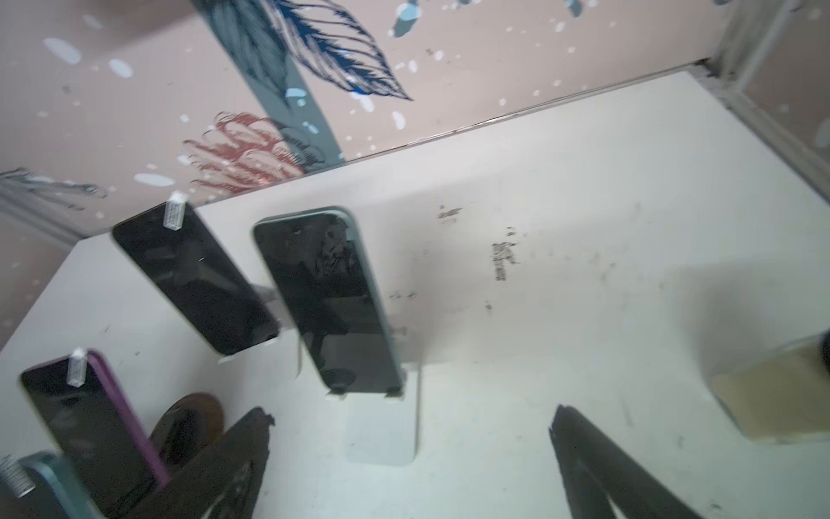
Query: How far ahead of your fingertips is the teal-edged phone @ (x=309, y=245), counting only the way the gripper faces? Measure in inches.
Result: about 3.9 inches
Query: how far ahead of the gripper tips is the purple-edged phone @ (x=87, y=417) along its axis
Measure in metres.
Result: about 0.092 metres
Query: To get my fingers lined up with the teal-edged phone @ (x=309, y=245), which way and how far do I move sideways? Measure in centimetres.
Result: left by 6.5 centimetres
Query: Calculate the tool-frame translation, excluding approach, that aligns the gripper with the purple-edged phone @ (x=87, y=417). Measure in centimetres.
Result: left by 26.5 centimetres, then down by 12.6 centimetres
